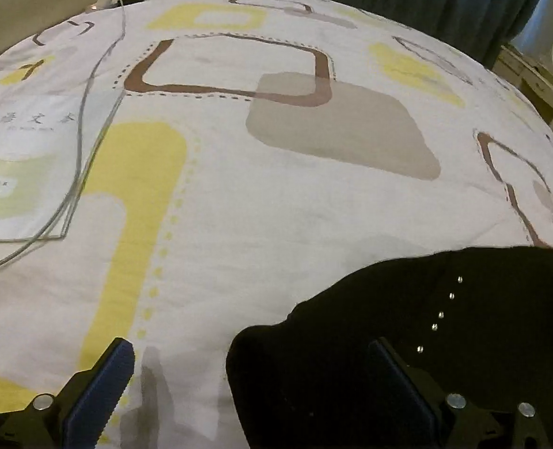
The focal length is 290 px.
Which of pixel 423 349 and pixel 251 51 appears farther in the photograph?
pixel 251 51

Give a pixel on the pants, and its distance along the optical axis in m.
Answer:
(413,349), 0.132 m

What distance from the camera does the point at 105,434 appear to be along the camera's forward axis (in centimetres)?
8.6

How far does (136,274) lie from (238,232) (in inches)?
2.41

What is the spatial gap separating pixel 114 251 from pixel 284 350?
0.10 metres

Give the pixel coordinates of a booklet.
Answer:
[11, 165]

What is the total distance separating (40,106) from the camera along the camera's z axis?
0.21 m

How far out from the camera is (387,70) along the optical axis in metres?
0.42

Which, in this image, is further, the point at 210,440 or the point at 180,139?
the point at 180,139

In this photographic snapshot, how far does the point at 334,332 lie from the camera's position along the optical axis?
132 millimetres

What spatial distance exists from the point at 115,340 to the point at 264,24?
572 mm

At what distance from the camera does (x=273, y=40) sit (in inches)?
15.47

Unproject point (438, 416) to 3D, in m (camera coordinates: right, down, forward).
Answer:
(0.045, 0.049, 0.056)

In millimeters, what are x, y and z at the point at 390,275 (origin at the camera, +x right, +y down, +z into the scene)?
(66, 28, 158)

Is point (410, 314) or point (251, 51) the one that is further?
point (251, 51)

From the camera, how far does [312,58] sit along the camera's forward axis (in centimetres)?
36.5

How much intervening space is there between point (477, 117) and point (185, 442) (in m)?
0.60

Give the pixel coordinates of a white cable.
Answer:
(78, 173)

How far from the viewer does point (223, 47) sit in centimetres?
34.4

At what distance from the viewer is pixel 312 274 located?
0.16 meters
